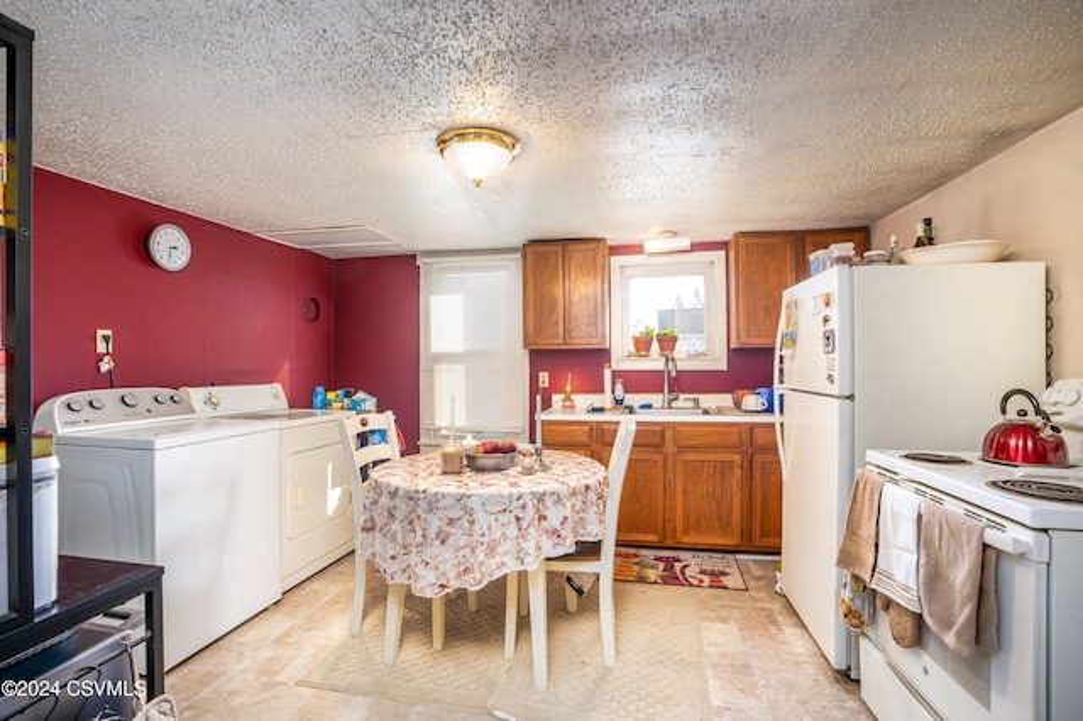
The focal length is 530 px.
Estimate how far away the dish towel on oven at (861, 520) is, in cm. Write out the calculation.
Endpoints: (876, 472), (853, 575)
True size ≈ 35.2 cm
Size in pixels = √((876 − 853)² + (575 − 472)²) = 106 px
Depth = focal length × true size ÷ size in pixels = 530 × 35.2 ÷ 106 = 176.0 cm
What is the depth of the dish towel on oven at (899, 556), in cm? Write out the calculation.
Endpoints: (897, 485), (896, 602)
True size ≈ 34.6 cm
Size in pixels = √((897 − 896)² + (602 − 485)²) = 117 px
Depth = focal length × true size ÷ size in pixels = 530 × 34.6 ÷ 117 = 156.7 cm
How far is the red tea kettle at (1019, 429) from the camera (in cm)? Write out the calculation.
Endpoints: (981, 446), (1067, 446)
True size ≈ 26.8 cm
Size in pixels = 1067 − 981 = 86 px
Depth = focal length × true size ÷ size in pixels = 530 × 26.8 ÷ 86 = 165.2 cm
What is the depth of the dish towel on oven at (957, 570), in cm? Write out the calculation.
Endpoints: (957, 512), (957, 654)
True size ≈ 35.7 cm
Size in pixels = 654 − 512 = 142 px
Depth = focal length × true size ÷ size in pixels = 530 × 35.7 ÷ 142 = 133.2 cm
